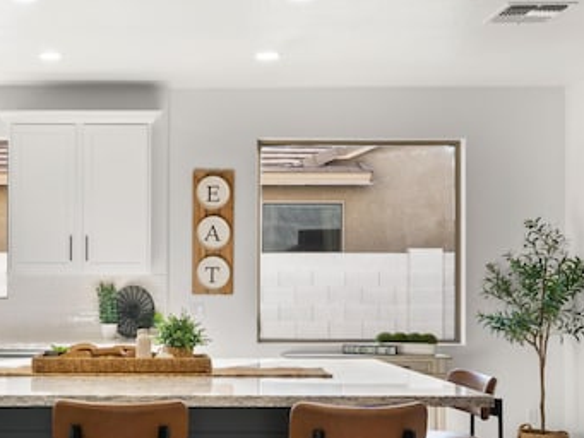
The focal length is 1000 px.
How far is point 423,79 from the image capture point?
24.1 feet

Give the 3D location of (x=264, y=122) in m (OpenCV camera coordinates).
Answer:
(-0.22, -0.71, 7.47)

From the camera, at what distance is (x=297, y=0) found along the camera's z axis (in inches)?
202

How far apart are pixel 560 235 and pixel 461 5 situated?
2769 millimetres

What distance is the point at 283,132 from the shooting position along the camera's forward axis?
7.49m

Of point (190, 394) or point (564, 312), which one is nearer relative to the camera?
point (190, 394)

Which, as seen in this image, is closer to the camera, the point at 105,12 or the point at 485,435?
the point at 105,12

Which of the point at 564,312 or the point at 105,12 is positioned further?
the point at 564,312

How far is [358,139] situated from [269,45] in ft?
5.44

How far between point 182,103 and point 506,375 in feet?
10.1

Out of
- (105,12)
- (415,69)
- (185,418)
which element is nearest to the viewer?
(185,418)

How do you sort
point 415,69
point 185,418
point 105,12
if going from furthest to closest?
point 415,69 > point 105,12 > point 185,418

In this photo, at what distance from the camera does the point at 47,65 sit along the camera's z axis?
649 centimetres

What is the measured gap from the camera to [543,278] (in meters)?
7.08

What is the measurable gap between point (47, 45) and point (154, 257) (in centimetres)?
194

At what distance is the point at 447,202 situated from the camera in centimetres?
774

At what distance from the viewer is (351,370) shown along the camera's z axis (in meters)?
4.67

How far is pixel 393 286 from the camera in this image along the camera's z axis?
773 cm

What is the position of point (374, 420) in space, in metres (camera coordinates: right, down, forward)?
(0.26, 0.67, 3.40)

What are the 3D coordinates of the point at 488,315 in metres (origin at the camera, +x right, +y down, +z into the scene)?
(1.35, 0.69, 7.34)

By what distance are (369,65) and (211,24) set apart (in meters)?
1.58

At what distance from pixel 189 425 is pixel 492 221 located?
438 centimetres

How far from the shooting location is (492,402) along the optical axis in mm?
3743
